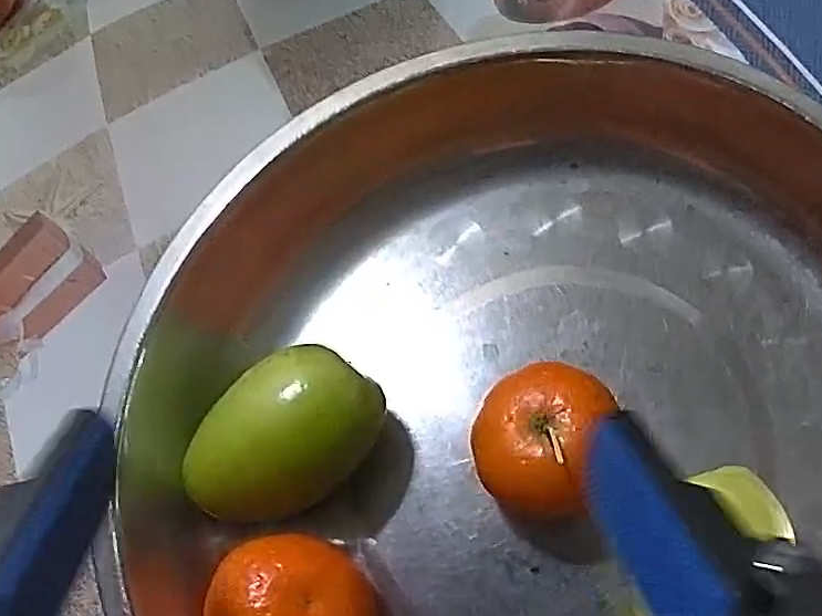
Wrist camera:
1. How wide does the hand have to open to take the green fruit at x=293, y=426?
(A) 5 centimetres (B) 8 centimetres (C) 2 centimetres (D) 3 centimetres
D
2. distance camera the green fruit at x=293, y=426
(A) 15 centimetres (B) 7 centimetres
A
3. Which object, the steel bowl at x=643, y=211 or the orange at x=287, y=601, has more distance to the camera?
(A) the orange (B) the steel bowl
B
